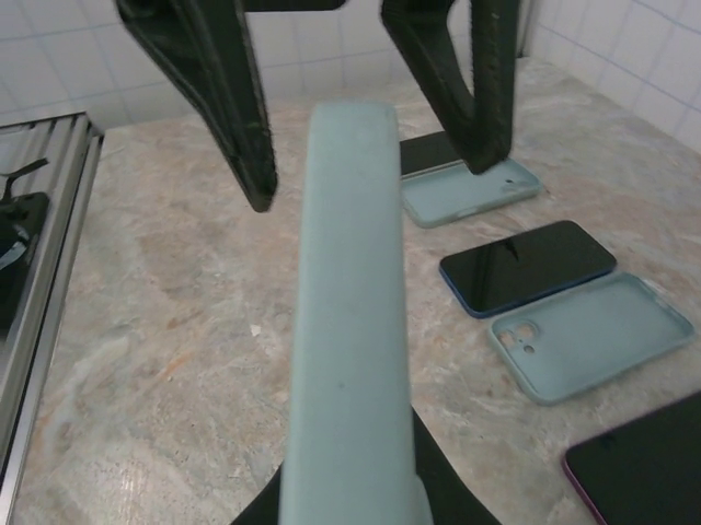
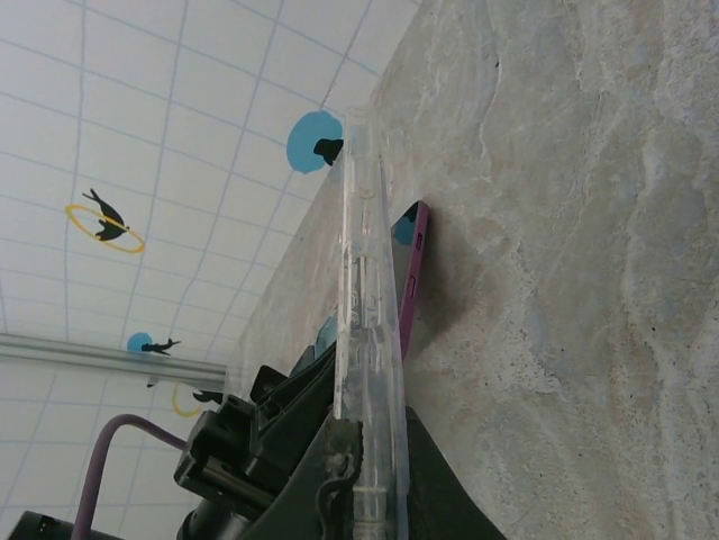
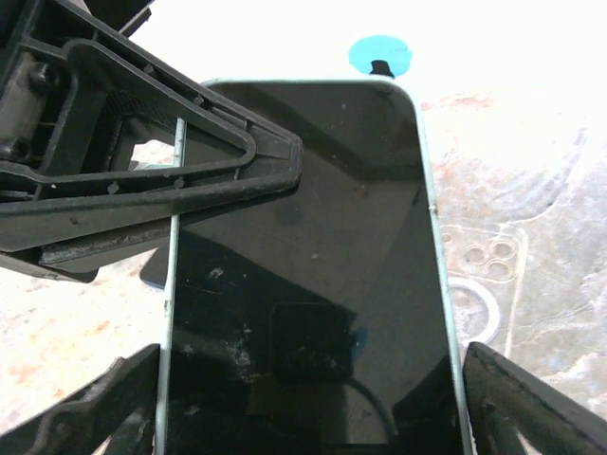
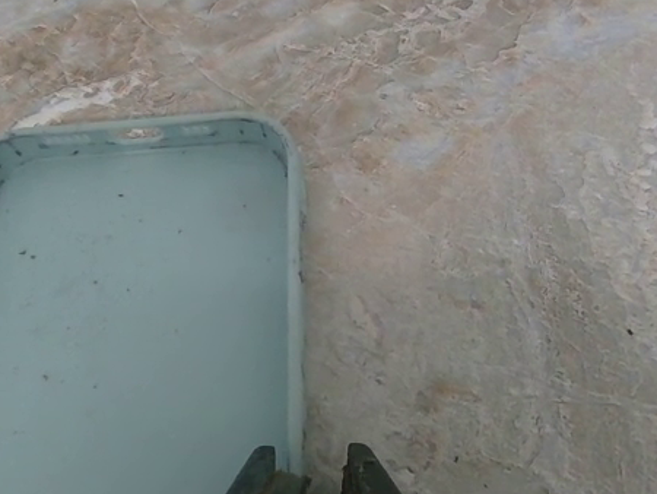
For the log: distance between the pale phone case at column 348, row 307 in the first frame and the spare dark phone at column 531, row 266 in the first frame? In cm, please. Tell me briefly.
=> About 35.4 cm apart.
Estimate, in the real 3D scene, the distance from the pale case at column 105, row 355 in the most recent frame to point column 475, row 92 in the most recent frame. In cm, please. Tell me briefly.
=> 9.6 cm
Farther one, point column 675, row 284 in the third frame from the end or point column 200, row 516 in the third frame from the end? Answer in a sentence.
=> I think point column 200, row 516 in the third frame from the end.
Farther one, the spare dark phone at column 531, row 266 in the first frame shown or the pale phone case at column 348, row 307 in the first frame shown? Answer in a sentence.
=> The spare dark phone is the farther one.
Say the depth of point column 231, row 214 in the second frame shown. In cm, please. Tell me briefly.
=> Roughly 60.2 cm.
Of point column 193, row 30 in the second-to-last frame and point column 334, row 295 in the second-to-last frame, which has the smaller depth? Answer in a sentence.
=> Point column 334, row 295 in the second-to-last frame is the nearer one.
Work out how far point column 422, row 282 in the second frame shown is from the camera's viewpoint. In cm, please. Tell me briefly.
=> Maybe 28.8 cm.
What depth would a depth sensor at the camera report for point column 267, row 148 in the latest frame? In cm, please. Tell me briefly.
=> About 12.7 cm.
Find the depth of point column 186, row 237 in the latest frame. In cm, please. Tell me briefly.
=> Looks like 12.0 cm.
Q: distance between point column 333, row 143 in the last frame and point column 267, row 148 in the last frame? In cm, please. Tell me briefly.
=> About 1.5 cm apart.
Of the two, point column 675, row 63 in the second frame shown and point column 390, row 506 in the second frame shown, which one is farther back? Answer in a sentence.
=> That's point column 675, row 63 in the second frame shown.
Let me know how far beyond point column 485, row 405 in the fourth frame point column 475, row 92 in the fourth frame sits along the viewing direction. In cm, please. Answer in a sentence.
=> It's 2.7 cm deeper.
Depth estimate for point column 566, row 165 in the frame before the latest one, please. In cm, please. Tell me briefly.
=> 33.2 cm.
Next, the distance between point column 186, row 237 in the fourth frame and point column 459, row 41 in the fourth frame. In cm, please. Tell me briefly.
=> About 7.7 cm, straight-line.
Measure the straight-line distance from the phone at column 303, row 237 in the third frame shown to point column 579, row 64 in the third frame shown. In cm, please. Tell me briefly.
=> Straight line: 45.7 cm.
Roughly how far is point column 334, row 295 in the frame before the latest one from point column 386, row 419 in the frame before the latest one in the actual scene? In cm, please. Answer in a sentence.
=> They're about 3.1 cm apart.
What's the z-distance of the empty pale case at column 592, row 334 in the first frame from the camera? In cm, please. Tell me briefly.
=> Maybe 33.3 cm.
